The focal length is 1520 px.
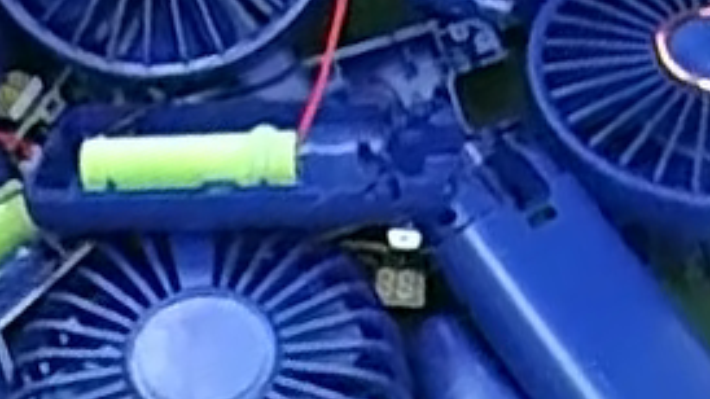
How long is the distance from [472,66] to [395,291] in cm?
7.1

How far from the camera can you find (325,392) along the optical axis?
0.317 m

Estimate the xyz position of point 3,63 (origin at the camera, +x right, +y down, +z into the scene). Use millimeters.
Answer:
(-87, -34, 381)

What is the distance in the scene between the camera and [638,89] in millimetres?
361

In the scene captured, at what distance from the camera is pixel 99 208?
0.325 metres

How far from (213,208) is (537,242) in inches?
2.80

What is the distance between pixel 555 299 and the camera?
32.9cm

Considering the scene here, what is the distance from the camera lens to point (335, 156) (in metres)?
0.354

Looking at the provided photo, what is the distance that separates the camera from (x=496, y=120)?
1.282ft

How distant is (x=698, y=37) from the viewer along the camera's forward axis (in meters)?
0.365

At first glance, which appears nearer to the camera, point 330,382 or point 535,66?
point 330,382

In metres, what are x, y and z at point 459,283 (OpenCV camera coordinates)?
(0.023, 0.018, 0.333)

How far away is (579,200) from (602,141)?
0.058 ft

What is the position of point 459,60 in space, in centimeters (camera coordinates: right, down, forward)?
(2.7, -3.6, 39.5)

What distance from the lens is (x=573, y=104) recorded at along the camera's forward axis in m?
0.361

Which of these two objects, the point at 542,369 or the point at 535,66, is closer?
the point at 542,369

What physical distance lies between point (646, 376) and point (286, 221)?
8.5 centimetres

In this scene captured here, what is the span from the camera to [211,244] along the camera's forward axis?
33.3 cm

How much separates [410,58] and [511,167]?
4.7 cm

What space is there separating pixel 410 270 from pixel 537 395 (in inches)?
1.98
